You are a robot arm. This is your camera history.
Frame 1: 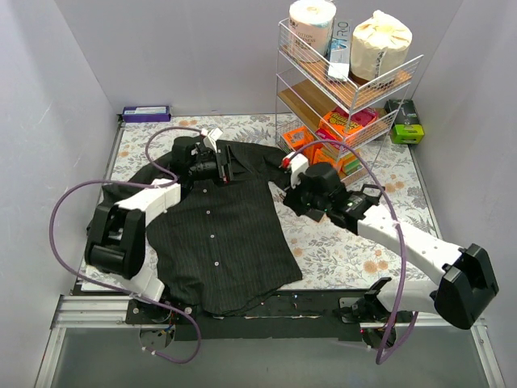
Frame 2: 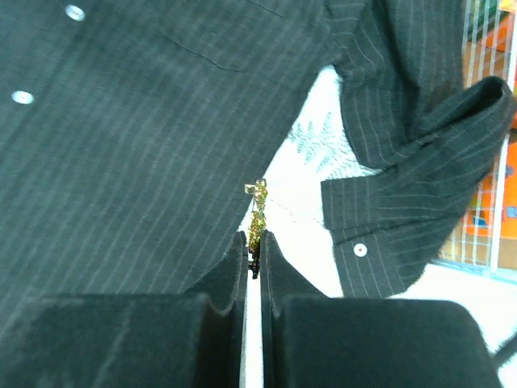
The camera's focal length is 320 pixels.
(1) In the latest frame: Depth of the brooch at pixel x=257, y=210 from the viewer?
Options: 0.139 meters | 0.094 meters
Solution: 0.139 meters
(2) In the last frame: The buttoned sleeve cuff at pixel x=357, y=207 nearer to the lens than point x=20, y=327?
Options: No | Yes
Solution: No
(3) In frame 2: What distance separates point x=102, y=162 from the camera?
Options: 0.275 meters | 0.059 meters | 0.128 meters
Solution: 0.275 meters
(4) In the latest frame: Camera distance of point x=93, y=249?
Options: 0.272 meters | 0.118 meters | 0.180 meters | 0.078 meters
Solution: 0.272 meters
